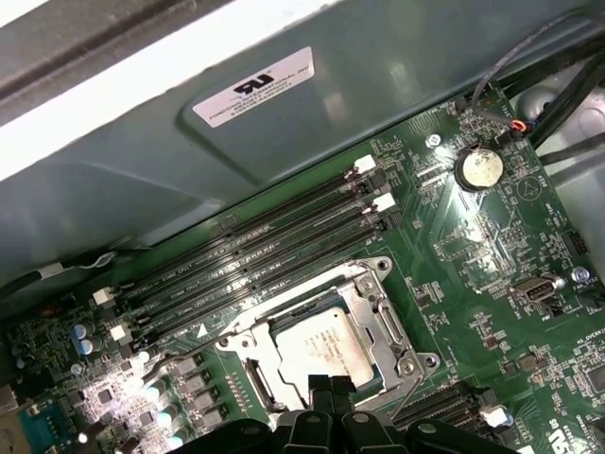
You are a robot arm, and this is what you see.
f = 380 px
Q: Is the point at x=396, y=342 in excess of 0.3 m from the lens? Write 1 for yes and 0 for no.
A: 0
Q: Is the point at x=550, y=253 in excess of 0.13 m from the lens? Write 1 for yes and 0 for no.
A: 1
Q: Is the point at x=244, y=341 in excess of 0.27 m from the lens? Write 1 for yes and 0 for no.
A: 0
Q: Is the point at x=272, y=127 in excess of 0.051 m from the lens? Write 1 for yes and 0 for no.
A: 1
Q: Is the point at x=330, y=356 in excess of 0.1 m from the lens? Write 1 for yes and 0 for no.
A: 1
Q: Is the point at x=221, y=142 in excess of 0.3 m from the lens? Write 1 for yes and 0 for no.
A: 0
